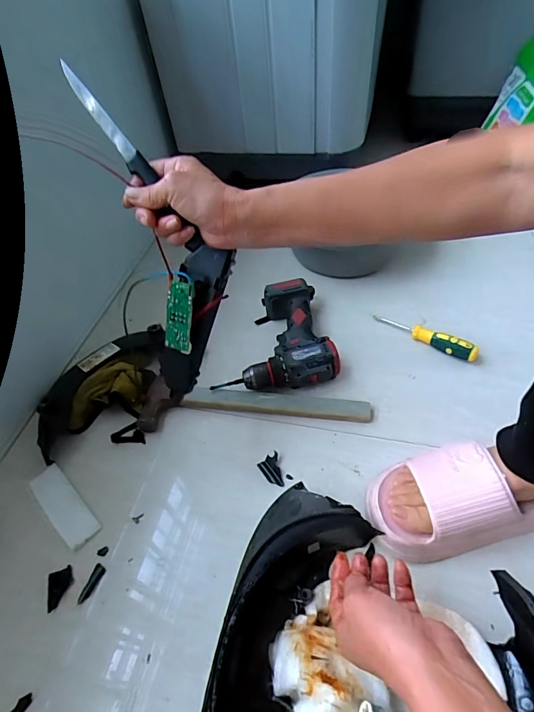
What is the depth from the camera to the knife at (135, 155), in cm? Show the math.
Opposite edges: (60, 63), (199, 247)
True size across the line of sight: about 21.6 cm
Size in the image = sqrt((199 - 60)^2 + (247 - 63)^2) = 231 px
Focal length: about 400 px
Distance from the camera = focal length * true size / size in the image = 400 * 21.6 / 231 = 37.4 cm
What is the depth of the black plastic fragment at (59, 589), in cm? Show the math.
Opposite edges: (69, 565), (49, 613)
True size across the line of sight: about 6.0 cm
Size in the image = sqrt((69 - 49)^2 + (613 - 565)^2) = 52 px
Distance from the camera = focal length * true size / size in the image = 400 * 6.0 / 52 = 46.2 cm
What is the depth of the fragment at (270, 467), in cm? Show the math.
Opposite edges: (274, 451), (281, 487)
True size across the line of sight: about 4.8 cm
Size in the image = sqrt((281 - 274)^2 + (487 - 451)^2) = 37 px
Distance from the camera = focal length * true size / size in the image = 400 * 4.8 / 37 = 51.9 cm
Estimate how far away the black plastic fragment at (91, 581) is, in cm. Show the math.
Opposite edges: (101, 564), (79, 605)
True size across the line of sight: about 5.3 cm
Size in the image = sqrt((101 - 79)^2 + (605 - 564)^2) = 47 px
Distance from the camera = focal length * true size / size in the image = 400 * 5.3 / 47 = 45.1 cm
